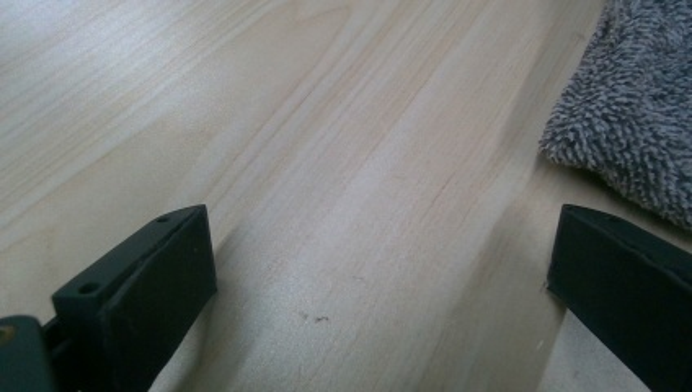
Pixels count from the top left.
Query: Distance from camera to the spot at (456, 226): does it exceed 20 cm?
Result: no
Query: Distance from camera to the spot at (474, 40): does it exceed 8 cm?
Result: yes
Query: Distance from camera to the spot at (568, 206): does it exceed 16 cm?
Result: no
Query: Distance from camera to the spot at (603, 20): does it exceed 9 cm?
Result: yes
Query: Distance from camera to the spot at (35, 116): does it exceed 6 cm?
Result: yes
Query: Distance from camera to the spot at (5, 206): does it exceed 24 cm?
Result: no
